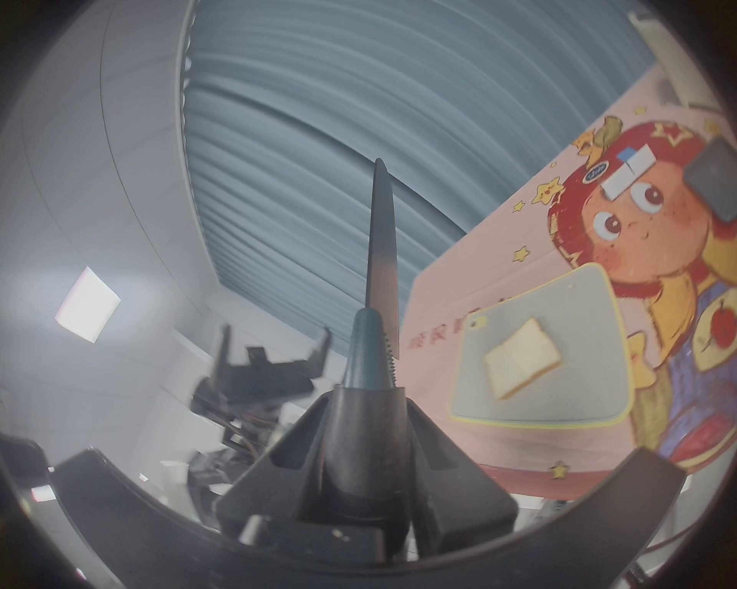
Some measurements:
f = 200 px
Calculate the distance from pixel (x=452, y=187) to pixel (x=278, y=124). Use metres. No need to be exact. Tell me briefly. 1.06 m
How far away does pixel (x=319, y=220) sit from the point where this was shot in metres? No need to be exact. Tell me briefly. Its depth is about 1.39 m.
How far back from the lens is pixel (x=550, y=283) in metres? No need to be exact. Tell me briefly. 0.23 m.
